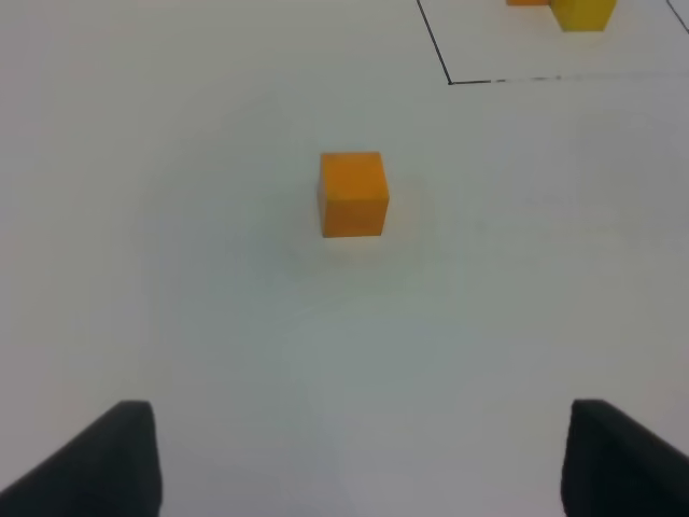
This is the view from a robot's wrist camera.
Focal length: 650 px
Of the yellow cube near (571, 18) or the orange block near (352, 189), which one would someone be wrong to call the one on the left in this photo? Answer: the yellow cube
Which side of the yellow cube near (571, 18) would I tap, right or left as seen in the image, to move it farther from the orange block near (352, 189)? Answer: left
